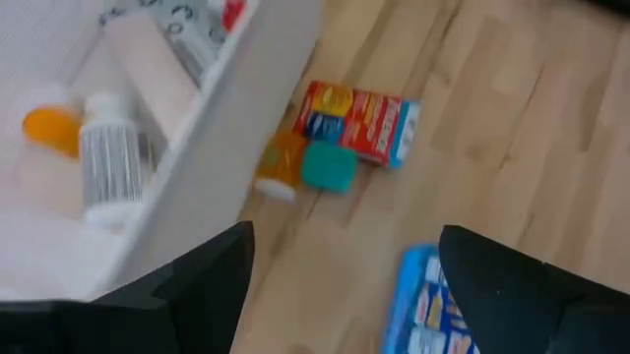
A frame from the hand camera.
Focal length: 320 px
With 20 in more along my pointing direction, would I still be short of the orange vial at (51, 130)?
No.
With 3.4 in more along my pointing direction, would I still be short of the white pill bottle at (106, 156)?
Yes.
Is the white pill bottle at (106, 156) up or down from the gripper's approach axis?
Down.
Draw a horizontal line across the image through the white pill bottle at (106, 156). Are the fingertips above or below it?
Below.
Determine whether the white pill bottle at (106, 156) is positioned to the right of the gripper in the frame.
No.
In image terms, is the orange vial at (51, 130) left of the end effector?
Yes.
